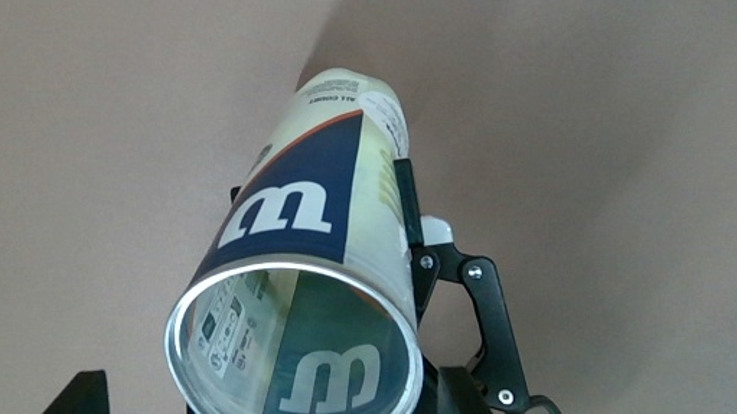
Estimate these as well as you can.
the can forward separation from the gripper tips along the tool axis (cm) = 2.3
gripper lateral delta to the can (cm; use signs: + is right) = +0.5
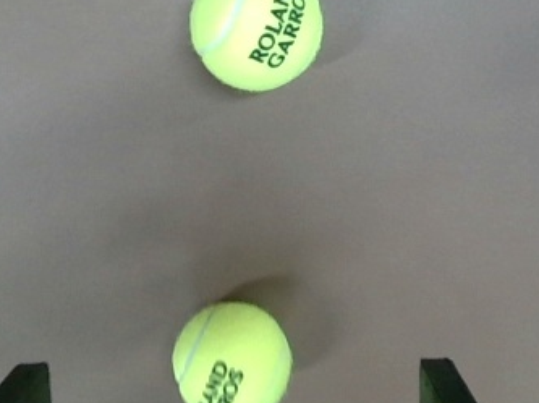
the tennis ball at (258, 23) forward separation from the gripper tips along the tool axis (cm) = 14.7
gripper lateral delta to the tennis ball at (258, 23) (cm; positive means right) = +0.3
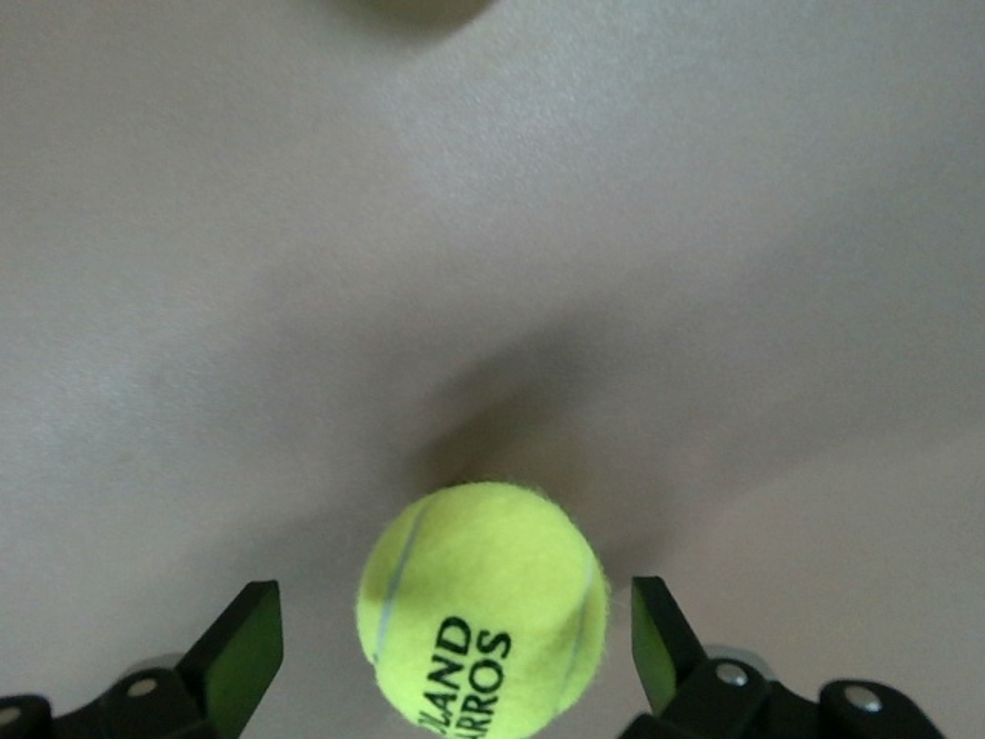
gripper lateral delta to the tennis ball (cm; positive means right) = +0.8
